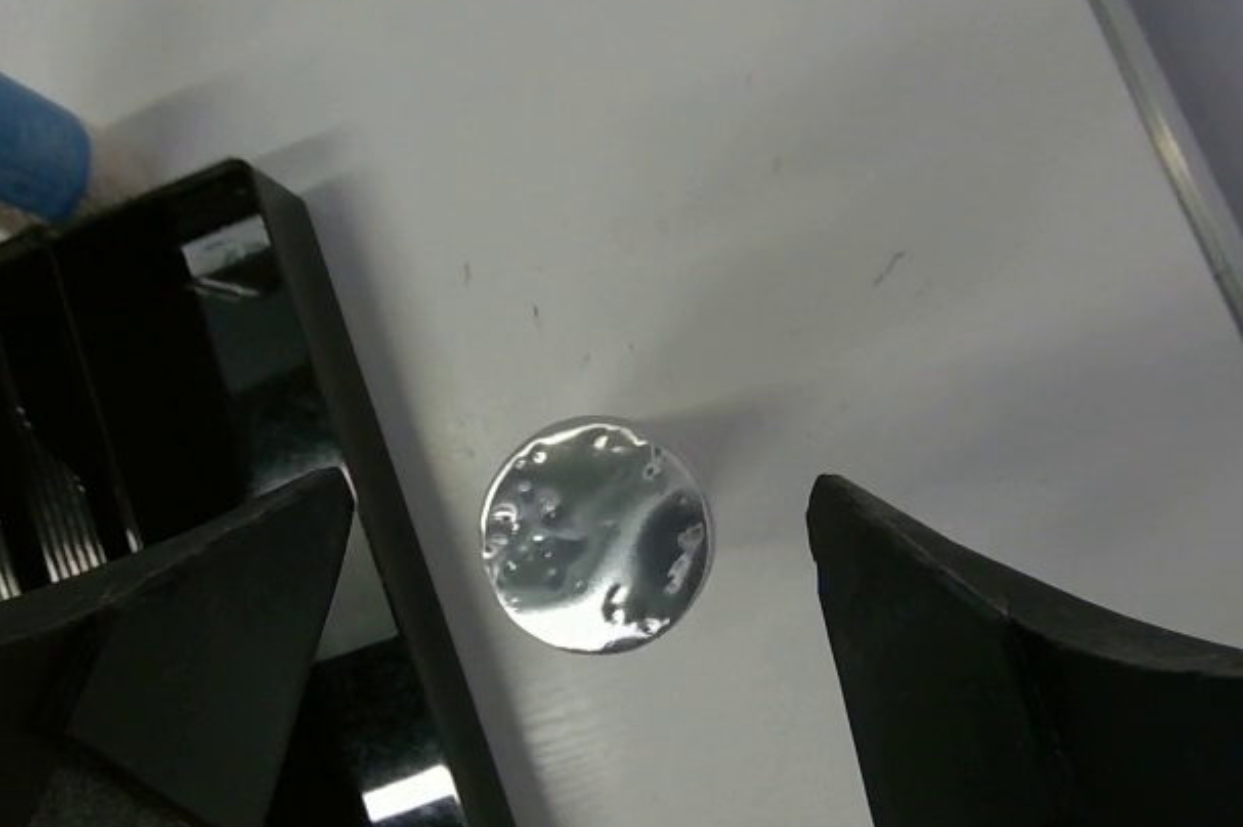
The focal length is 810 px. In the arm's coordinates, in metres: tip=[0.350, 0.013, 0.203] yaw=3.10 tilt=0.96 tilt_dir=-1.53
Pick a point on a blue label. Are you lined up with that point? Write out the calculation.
Blue label: at (29, 166)
Spot straight below the gripper: (606, 484)
Gap right in the picture ≈ -0.227 m
Gap up in the picture ≈ 0.115 m
Picture right, in the arm's axes = (cos(yaw), sin(yaw)) = (cos(3.10), sin(3.10)) = (-0.999, 0.042)
Picture up, in the arm's axes = (-sin(yaw), cos(yaw)) = (-0.042, -0.999)
Move = gap right * picture right + gap up * picture up = -0.227 * (-0.999, 0.042) + 0.115 * (-0.042, -0.999) = (0.222, -0.124) m
Target = tip + move = (0.350, 0.013) + (0.222, -0.124) = (0.572, -0.111) m
Distance to move = sqrt(0.222^2 + (-0.124)^2) = 0.254 m
Lined up (within 0.02 m)? 0.254 >= 0.02, so no
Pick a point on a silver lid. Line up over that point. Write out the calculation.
Silver lid: at (594, 510)
Spot straight below the gripper: (606, 484)
Gap right in the picture ≈ -0.003 m
Gap up in the picture ≈ -0.006 m
Picture right, in the arm's axes = (cos(yaw), sin(yaw)) = (cos(3.10), sin(3.10)) = (-0.999, 0.042)
Picture up, in the arm's axes = (-sin(yaw), cos(yaw)) = (-0.042, -0.999)
Move = gap right * picture right + gap up * picture up = -0.003 * (-0.999, 0.042) + (-0.006) * (-0.042, -0.999) = (0.003, 0.006) m
Target = tip + move = (0.350, 0.013) + (0.003, 0.006) = (0.353, 0.019) m
Distance to move = sqrt(0.003^2 + 0.006^2) = 0.007 m
Lined up before moving (within 0.02 m)? 0.007 < 0.02, so yes
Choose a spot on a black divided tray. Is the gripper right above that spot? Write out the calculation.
Black divided tray: at (144, 361)
Spot straight below the gripper: (606, 484)
Gap right in the picture ≈ -0.218 m
Gap up in the picture ≈ 0.047 m
Picture right, in the arm's axes = (cos(yaw), sin(yaw)) = (cos(3.10), sin(3.10)) = (-0.999, 0.042)
Picture up, in the arm's axes = (-sin(yaw), cos(yaw)) = (-0.042, -0.999)
Move = gap right * picture right + gap up * picture up = -0.218 * (-0.999, 0.042) + 0.047 * (-0.042, -0.999) = (0.216, -0.056) m
Target = tip + move = (0.350, 0.013) + (0.216, -0.056) = (0.566, -0.043) m
Distance to move = sqrt(0.216^2 + (-0.056)^2) = 0.223 m
Lined up (within 0.02 m)? 0.223 >= 0.02, so no
